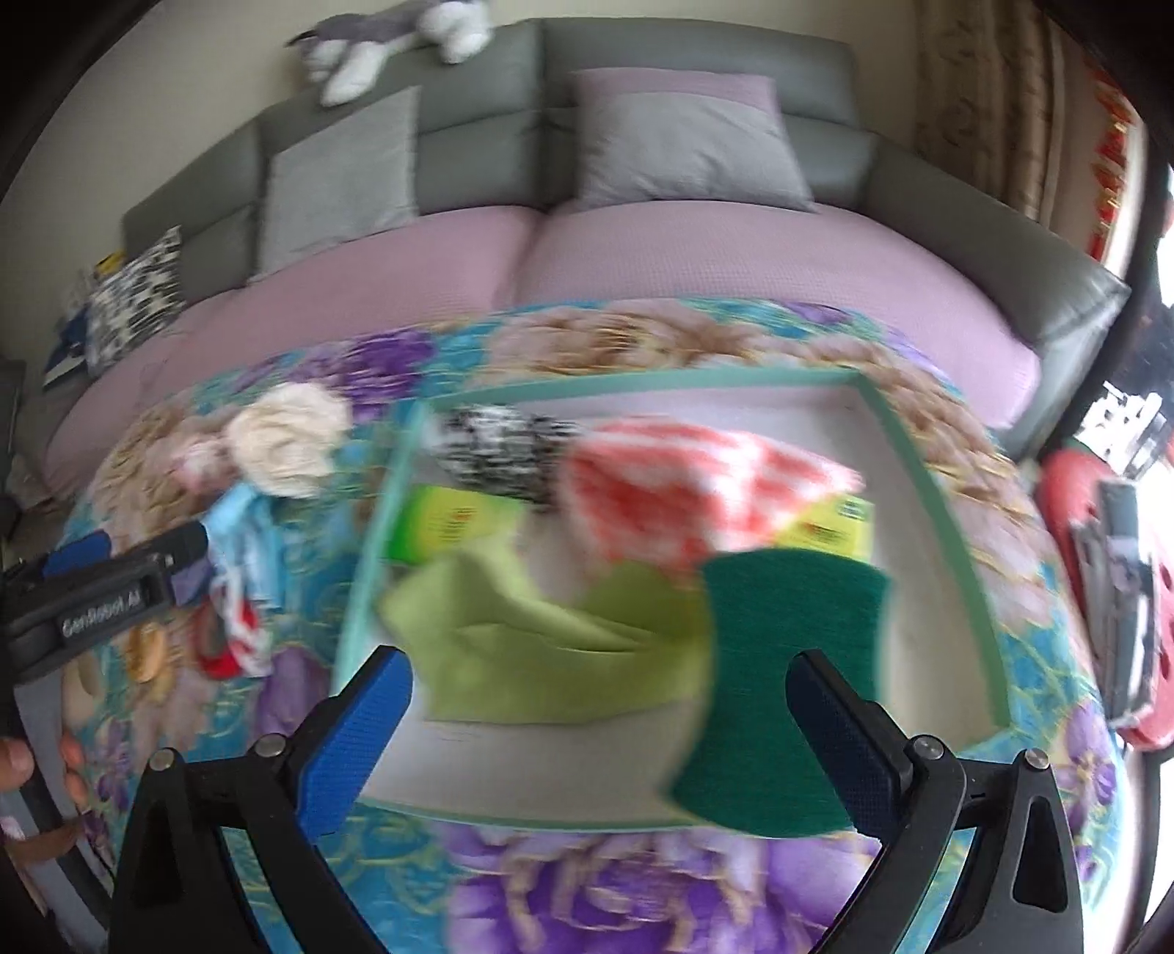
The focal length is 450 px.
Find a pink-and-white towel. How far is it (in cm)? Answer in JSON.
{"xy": [698, 485], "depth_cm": 17.6}
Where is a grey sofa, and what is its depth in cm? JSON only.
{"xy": [661, 250], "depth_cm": 47.2}
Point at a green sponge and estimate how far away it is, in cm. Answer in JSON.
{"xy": [761, 680], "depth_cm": 12.6}
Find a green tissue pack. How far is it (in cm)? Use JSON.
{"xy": [448, 522], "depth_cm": 21.4}
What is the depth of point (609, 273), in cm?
45.4
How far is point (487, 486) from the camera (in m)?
0.236
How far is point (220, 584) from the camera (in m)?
0.185
